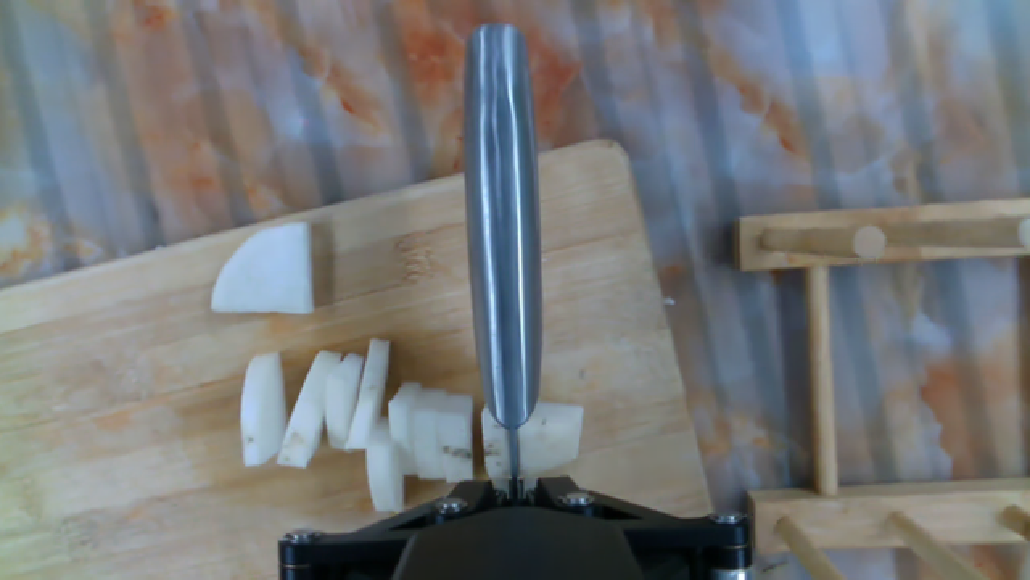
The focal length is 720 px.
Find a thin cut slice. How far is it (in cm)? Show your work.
Location: (263, 400)
Edge pixels: (263, 355), (263, 463)
Size in the image = 463 - 355 = 108 px
Actual size: about 4.4 cm
Distance from the camera = focal length * actual size / size in the image = 720 * 4.4 / 108 = 29.3 cm
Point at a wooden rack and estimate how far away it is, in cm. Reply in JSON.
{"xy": [924, 516], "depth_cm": 29.3}
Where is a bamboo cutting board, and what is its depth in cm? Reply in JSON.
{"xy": [134, 501], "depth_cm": 30.4}
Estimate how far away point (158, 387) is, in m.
0.30
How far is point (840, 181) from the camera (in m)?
0.30
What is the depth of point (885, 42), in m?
0.29
